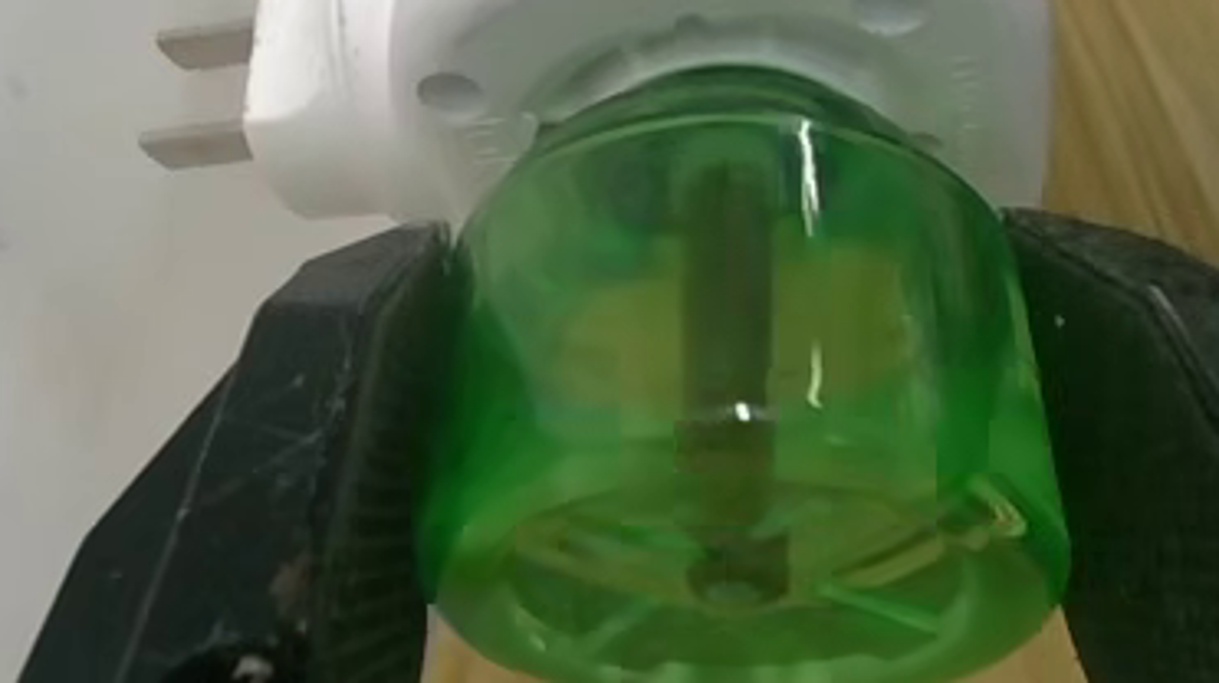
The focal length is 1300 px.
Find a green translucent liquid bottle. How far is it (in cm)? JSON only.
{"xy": [740, 461], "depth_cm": 7.5}
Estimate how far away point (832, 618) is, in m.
0.086
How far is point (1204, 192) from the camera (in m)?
0.391
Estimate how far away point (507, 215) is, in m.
0.087
